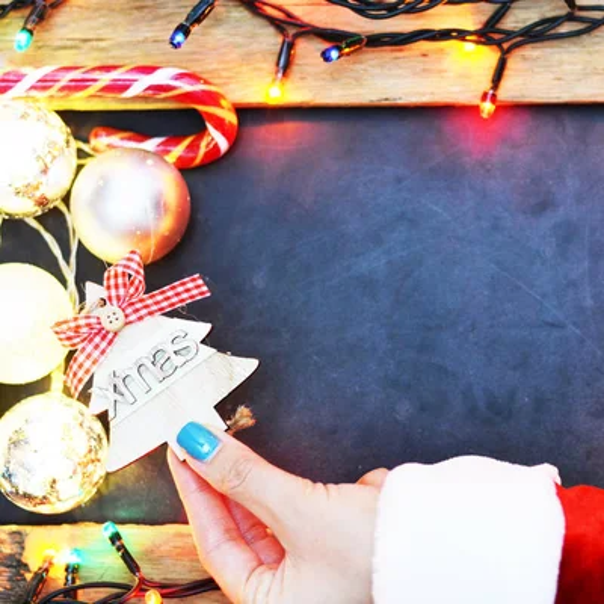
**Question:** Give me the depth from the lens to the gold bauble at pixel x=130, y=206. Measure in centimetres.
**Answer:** 60.5 cm

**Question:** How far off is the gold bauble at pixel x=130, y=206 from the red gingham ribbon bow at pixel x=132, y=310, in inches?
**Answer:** 1.8 in

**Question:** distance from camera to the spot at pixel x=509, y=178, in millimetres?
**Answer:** 662 mm

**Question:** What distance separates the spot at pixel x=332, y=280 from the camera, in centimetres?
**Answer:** 66.0 cm

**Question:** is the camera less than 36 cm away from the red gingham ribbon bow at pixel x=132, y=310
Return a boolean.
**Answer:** false

